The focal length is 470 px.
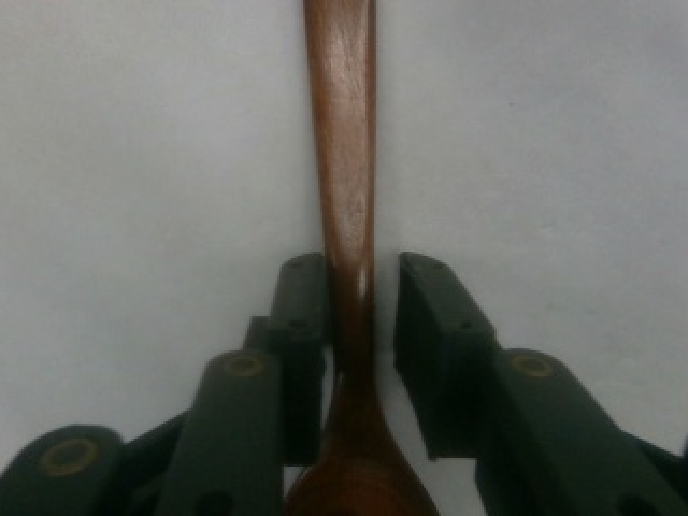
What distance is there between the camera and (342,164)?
0.086 m

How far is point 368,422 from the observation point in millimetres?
90

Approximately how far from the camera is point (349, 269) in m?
0.089

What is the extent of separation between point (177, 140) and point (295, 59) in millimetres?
33

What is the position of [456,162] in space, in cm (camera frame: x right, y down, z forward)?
(2.6, -2.2, 10.9)

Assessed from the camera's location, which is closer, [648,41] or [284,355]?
[284,355]

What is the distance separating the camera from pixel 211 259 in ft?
0.361

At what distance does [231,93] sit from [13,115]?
0.052 meters

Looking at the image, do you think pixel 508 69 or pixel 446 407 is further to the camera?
pixel 508 69

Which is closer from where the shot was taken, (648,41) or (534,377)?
(534,377)

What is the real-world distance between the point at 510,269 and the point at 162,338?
0.279 ft

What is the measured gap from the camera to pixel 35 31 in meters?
0.103

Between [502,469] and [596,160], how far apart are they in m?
0.078

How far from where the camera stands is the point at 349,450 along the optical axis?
0.088 metres

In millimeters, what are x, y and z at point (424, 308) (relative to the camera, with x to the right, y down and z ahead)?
(13, 8, 78)

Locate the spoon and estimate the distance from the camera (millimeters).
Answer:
(345, 162), 86 millimeters

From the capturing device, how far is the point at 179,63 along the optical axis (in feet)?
0.345

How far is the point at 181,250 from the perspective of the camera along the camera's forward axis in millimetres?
110
